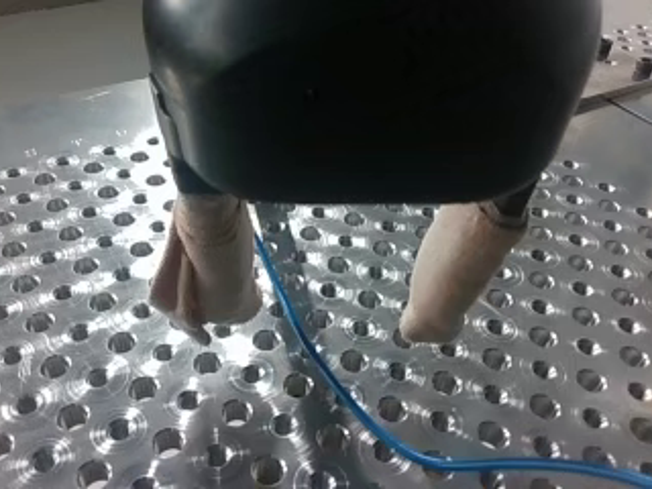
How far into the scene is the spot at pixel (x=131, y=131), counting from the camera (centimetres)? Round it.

Looking through the camera, the spot at pixel (x=131, y=131) is about 29 centimetres away.

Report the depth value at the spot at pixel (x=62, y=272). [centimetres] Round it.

The range from the camera to the spot at pixel (x=62, y=272) is 21 centimetres.

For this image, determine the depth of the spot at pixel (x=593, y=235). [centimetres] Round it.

The camera is separated from the spot at pixel (x=593, y=235) by 25 centimetres.

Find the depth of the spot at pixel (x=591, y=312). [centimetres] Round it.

The spot at pixel (x=591, y=312) has a depth from the camera of 22 centimetres.

